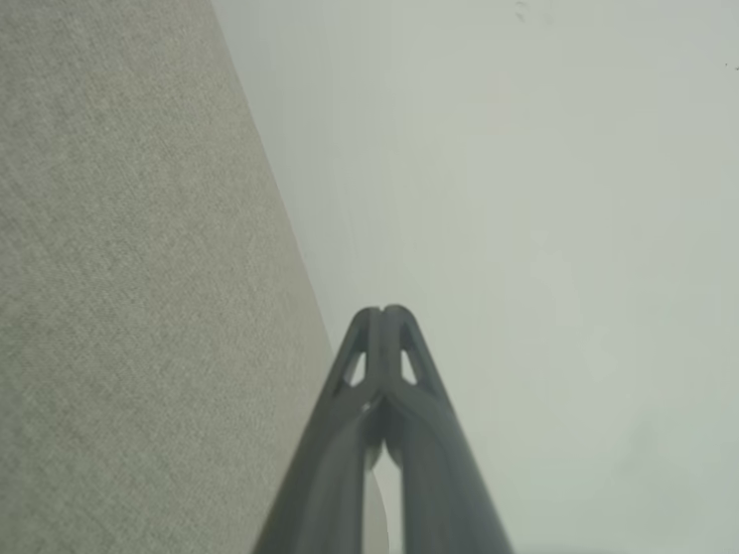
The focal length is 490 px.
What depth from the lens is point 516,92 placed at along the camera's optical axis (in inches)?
21.83

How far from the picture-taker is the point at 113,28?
222mm

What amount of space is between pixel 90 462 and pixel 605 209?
0.619 m

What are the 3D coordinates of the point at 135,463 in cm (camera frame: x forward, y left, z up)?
(20.4, 9.6, -7.7)

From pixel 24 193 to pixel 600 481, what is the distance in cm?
107.0

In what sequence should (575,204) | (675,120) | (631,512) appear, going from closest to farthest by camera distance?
(675,120) < (575,204) < (631,512)

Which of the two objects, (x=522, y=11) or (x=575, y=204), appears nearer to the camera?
(x=522, y=11)

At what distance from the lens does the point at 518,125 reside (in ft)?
1.886

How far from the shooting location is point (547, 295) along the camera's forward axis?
70.7 centimetres

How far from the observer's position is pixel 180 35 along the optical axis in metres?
0.277

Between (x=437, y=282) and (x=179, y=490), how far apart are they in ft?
1.763

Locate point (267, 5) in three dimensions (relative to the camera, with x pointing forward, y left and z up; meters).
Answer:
(0.542, 0.111, 0.298)

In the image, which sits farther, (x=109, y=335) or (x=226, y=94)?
(x=226, y=94)

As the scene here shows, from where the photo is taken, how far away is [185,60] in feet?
0.915

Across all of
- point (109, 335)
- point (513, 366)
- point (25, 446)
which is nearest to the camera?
point (25, 446)

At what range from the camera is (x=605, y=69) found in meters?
0.525

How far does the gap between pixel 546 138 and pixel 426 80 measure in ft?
0.525

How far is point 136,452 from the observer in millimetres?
206

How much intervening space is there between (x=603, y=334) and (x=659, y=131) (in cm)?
31.9

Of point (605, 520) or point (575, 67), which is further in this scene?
point (605, 520)

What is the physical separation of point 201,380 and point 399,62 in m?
0.441

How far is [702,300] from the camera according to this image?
26.44 inches

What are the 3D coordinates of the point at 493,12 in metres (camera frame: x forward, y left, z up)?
(0.513, -0.132, 0.283)
